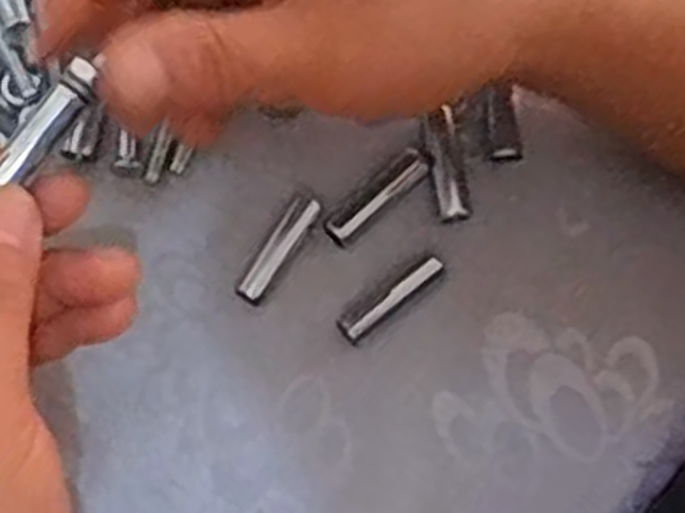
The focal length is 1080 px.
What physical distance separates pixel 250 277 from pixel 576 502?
0.129 meters

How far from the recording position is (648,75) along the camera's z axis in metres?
0.321

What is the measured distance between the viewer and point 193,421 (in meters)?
0.346

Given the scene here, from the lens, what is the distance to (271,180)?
1.201 feet

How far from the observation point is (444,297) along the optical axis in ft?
1.191

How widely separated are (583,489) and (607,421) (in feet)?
0.078

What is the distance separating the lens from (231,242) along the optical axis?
0.360 metres

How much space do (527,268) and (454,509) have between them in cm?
8.4

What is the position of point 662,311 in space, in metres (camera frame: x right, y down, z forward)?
(0.107, 0.019, 0.374)

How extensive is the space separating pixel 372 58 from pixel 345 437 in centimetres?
13.1

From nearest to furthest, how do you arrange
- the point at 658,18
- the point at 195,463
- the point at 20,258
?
the point at 20,258 < the point at 658,18 < the point at 195,463

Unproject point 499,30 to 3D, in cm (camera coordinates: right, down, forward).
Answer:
(4.1, -5.9, 29.1)

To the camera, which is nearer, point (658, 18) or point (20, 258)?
point (20, 258)

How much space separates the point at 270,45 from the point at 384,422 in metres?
0.140

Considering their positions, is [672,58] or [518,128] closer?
[672,58]

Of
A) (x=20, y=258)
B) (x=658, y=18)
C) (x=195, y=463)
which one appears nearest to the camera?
(x=20, y=258)

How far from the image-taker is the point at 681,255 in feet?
1.240

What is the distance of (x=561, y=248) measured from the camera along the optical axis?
0.372 m

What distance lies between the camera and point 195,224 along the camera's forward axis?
1.179 ft

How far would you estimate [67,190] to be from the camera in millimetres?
282

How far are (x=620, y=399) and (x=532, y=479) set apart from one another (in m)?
0.040

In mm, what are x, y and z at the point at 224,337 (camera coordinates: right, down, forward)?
(-39, 27, 352)
